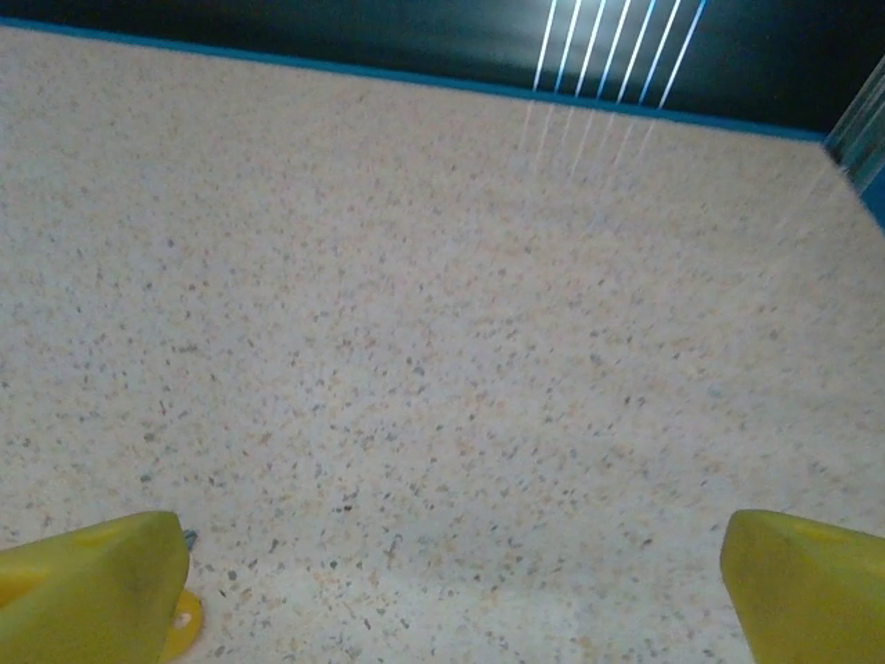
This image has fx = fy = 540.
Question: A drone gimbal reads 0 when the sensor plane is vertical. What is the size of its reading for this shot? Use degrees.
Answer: 48°

